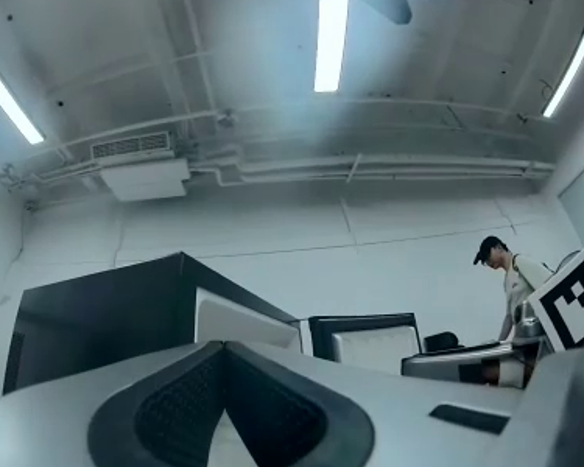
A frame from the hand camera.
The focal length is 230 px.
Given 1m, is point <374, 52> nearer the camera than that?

No.

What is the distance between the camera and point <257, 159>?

2.40m.

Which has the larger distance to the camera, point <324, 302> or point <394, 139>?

Point <394, 139>.

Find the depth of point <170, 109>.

2.14m.

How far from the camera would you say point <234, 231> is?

2.54m.

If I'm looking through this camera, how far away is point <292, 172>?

2.39m.

